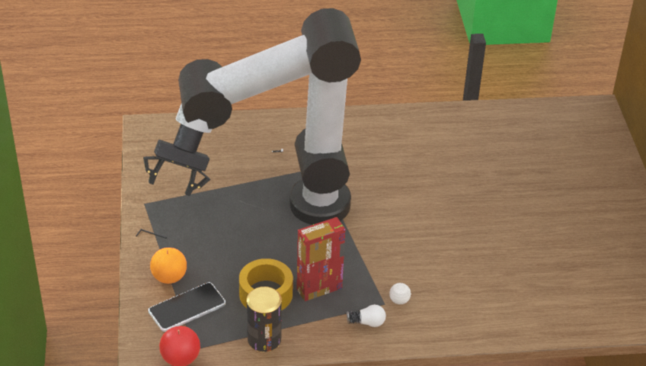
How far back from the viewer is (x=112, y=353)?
3511 millimetres

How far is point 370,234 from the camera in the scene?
9.193 feet

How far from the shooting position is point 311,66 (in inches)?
99.56

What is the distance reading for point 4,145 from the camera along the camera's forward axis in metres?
2.945

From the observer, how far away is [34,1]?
15.397 ft

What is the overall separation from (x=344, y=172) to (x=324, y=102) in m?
0.184

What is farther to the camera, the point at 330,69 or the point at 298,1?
the point at 298,1

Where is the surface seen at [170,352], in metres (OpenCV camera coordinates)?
(-0.288, 0.319, 2.479)

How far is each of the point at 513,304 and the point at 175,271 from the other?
0.685 metres

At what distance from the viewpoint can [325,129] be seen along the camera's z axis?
8.740ft

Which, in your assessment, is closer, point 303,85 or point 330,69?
point 330,69

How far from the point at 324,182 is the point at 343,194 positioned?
109 mm

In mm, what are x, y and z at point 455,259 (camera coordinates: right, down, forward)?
(278, 160, 2754)

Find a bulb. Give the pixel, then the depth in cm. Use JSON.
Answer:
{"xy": [367, 316], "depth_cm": 258.5}

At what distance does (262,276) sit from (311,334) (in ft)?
0.568

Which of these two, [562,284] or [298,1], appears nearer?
[562,284]

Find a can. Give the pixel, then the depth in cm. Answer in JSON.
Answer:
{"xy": [263, 319], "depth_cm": 248.4}

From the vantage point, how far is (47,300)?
364.3 cm

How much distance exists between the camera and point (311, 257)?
8.449 feet
